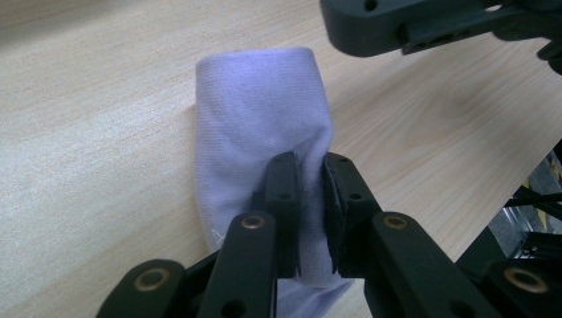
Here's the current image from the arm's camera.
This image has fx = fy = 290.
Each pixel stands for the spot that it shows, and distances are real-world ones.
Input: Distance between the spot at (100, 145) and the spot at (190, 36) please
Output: About 5.7 cm
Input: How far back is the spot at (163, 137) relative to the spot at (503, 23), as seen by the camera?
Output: About 4.6 cm
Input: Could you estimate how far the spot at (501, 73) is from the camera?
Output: About 20.1 cm
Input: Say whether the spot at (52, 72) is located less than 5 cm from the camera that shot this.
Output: No
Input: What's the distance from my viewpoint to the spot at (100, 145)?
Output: About 10.3 cm
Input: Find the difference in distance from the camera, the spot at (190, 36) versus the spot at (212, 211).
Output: About 3.6 cm
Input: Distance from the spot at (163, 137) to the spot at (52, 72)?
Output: About 4.3 cm
